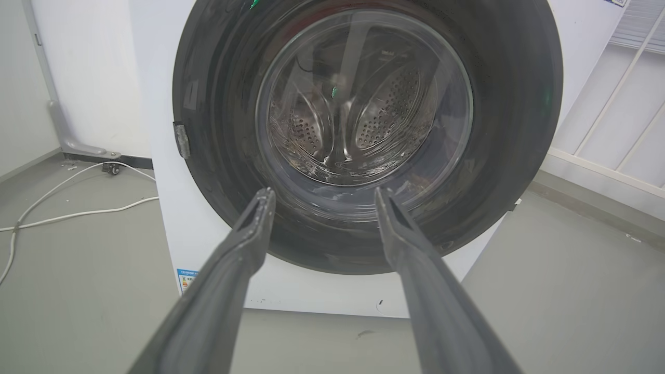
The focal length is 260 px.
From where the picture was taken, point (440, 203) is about 411 millimeters away.
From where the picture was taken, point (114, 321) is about 547 millimeters away.
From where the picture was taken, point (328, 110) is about 424 millimeters away.
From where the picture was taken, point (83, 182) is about 947 millimeters away.
